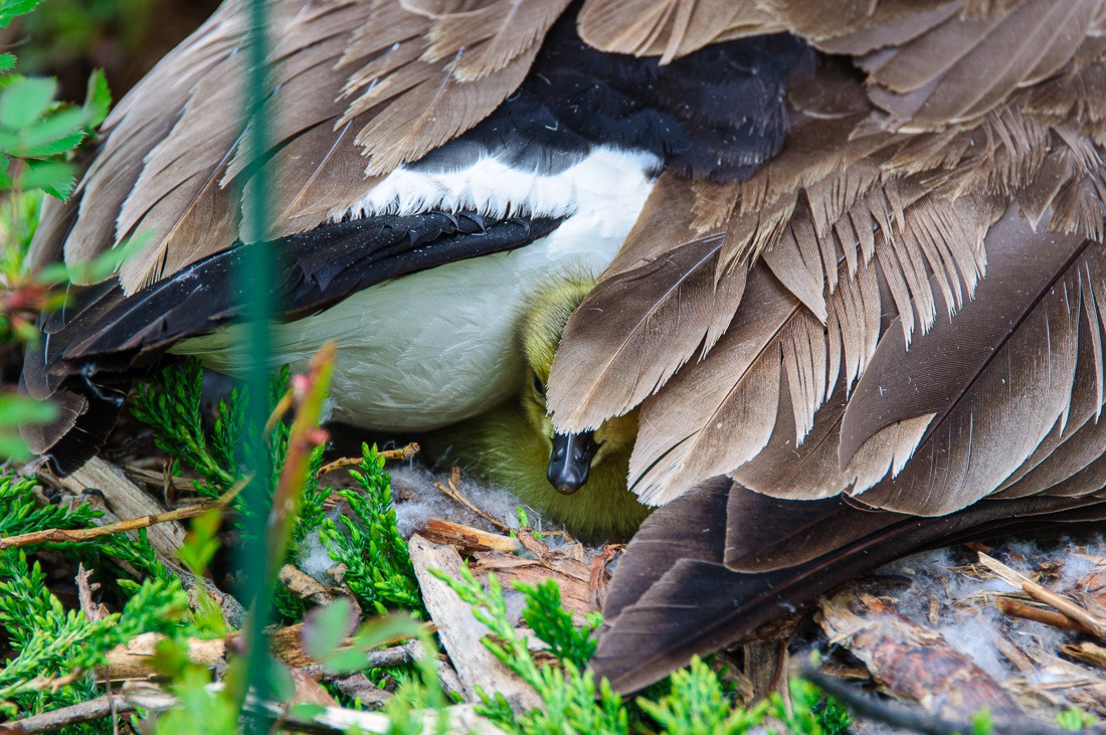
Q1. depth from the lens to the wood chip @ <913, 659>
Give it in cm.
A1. 47.5 cm from the camera.

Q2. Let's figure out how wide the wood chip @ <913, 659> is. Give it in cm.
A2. It measures about 2.2 cm.

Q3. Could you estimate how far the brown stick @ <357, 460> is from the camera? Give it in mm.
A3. About 557 mm.

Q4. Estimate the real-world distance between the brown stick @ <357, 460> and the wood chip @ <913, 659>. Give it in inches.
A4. approx 8.1 in

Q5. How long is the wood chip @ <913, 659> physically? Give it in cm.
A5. Roughly 6.8 cm.

